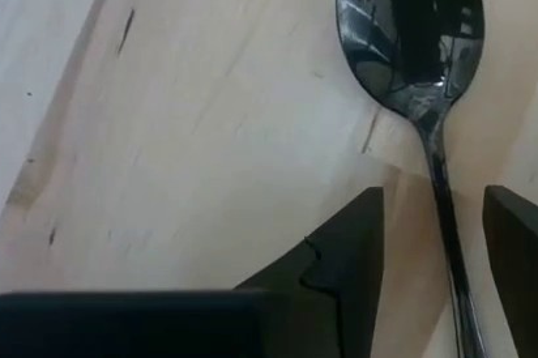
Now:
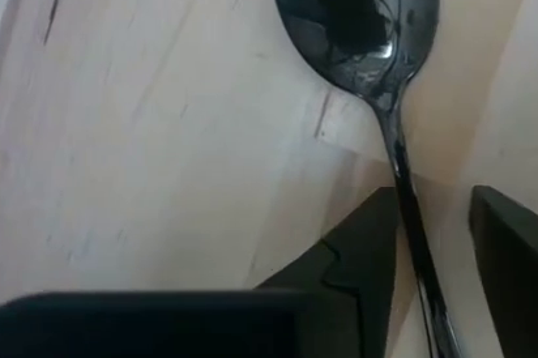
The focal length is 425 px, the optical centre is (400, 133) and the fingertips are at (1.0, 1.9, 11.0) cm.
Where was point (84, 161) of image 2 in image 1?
[145, 164]
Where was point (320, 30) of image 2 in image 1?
[380, 58]
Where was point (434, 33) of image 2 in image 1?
[477, 64]
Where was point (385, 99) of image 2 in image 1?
[430, 122]
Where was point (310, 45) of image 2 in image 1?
[368, 70]
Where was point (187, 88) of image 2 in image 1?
[246, 102]
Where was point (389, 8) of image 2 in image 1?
[445, 45]
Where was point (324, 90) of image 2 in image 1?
[373, 110]
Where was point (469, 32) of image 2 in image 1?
[509, 64]
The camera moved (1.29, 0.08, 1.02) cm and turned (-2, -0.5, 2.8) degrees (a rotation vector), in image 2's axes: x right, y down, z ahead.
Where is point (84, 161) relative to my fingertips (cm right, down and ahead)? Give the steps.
In image 1: (145, 164)
Lens distortion: small
Without the rotation = (145, 164) rotated by (2, 0.5, -2.8) degrees = (152, 161)
Shift in x = 152 - 84 = 68 px
Pixels from centre = 152 - 400 = -248 px
Depth = (focal length * move right - pixels from centre * move ahead) / shift = (425 * 1.29 - (-248) * 1.02) / 68 = (548.25 - (-252.96)) / 68 = 801.21 / 68 = 11.8 cm
Right of the camera = (x - centre x) * depth / focal length = (84 - 400) * 11.8 / 425 = -8.8 cm
Down from the camera = (y - centre y) * depth / focal length = (161 - 133) * 11.8 / 425 = 0.8 cm
Offset = (right, down, depth) - fingertips = (-8.8, 0.8, 11.8) - (1.0, 1.9, 11.0) = (-9.8, -1.1, 0.8) cm
Between the fingers? no
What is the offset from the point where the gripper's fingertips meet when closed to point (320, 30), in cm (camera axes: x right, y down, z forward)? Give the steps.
In image 1: (380, 58)
Lens distortion: small
Without the rotation = (380, 58) rotated by (2, 0.5, -2.8) degrees = (380, 44)
Shift in x = 380 - 320 = 60 px
Pixels from centre = 380 - 400 = -20 px
Depth = (focal length * move right - pixels from centre * move ahead) / shift = (425 * 1.29 - (-20) * 1.02) / 60 = (548.25 - (-20.4)) / 60 = 568.65 / 60 = 9.5 cm
Right of the camera = (x - centre x) * depth / focal length = (320 - 400) * 9.5 / 425 = -1.8 cm
Down from the camera = (y - centre y) * depth / focal length = (30 - 133) * 9.5 / 425 = -2.3 cm
Offset = (right, down, depth) - fingertips = (-1.8, -2.3, 9.5) - (1.0, 1.9, 11.0) = (-2.8, -4.2, -1.5) cm
Between the fingers? no
